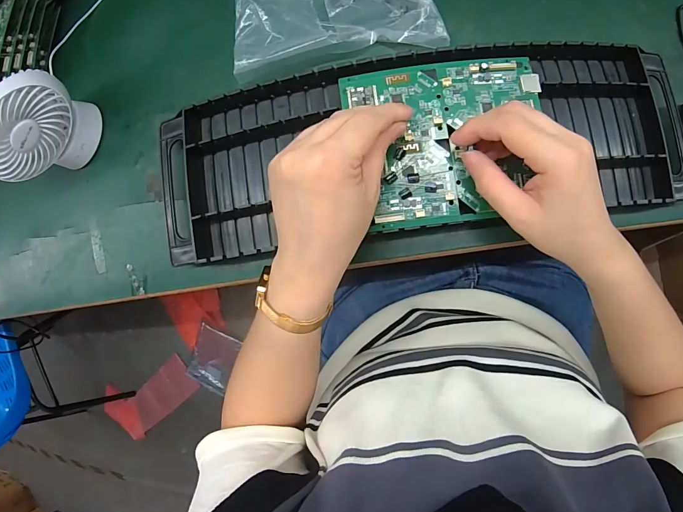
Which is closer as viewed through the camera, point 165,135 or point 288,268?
point 288,268

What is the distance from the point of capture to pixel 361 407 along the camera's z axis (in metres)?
0.270

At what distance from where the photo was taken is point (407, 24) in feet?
0.906

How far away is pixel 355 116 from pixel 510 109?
8.7cm

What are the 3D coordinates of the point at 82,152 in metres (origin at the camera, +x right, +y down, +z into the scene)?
(-0.282, -0.114, 0.340)

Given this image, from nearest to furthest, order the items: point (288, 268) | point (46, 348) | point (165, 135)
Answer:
point (288, 268) < point (165, 135) < point (46, 348)

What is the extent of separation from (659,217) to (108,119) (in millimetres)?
550

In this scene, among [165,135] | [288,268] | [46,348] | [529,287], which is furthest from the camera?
[46,348]

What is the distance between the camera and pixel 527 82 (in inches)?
9.29

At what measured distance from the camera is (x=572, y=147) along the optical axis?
17.3cm

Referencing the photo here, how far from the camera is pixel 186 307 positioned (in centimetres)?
115.2

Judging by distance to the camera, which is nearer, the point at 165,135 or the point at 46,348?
the point at 165,135

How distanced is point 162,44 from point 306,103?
0.190 meters

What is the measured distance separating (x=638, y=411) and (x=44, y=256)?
674 millimetres

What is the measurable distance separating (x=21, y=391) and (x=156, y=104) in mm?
1079

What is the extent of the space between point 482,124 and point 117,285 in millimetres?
371

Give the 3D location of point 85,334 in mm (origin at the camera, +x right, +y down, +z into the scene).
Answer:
(-1046, 304, 1298)

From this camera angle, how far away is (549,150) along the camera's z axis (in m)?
0.176

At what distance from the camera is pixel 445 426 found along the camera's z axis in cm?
23.4

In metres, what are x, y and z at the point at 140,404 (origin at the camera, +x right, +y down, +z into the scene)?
(-0.786, 0.566, 1.276)

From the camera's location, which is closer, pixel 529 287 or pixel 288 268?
pixel 288 268

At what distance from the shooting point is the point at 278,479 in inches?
8.86

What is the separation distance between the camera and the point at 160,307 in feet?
3.934
